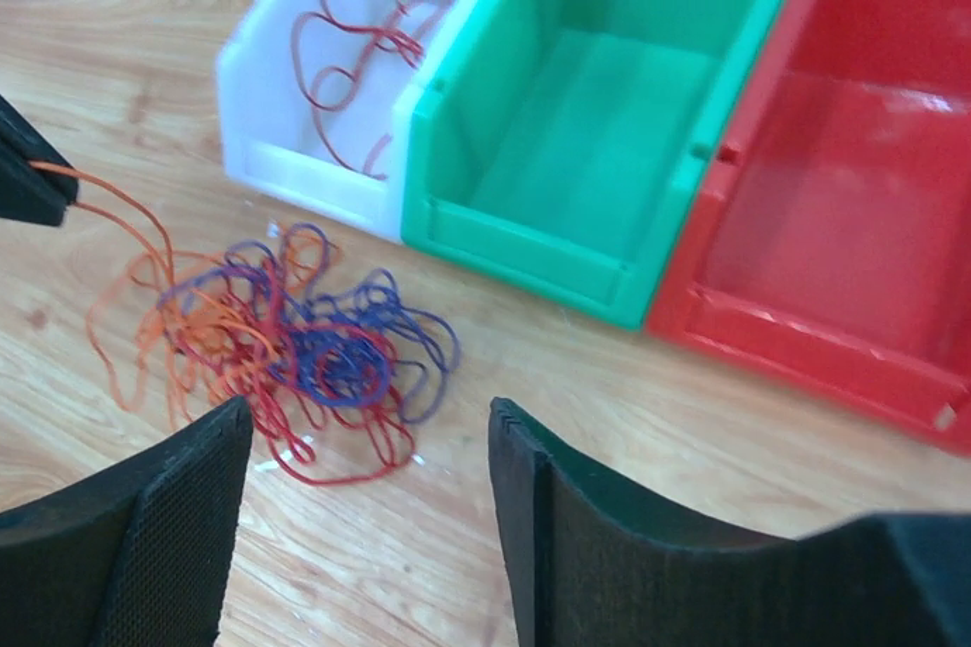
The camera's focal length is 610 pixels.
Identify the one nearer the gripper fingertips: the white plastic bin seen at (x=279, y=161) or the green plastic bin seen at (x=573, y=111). Of the white plastic bin seen at (x=279, y=161) and the green plastic bin seen at (x=573, y=111), the one the claw is nearest to is the white plastic bin.
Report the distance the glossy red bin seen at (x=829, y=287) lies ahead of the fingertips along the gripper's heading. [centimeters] Looking down the gripper's axis, the fingertips are behind the glossy red bin seen at (x=829, y=287) by 10.8 cm.
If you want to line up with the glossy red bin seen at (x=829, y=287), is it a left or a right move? To bring the tool in line with the glossy red bin seen at (x=829, y=287), nudge it right.
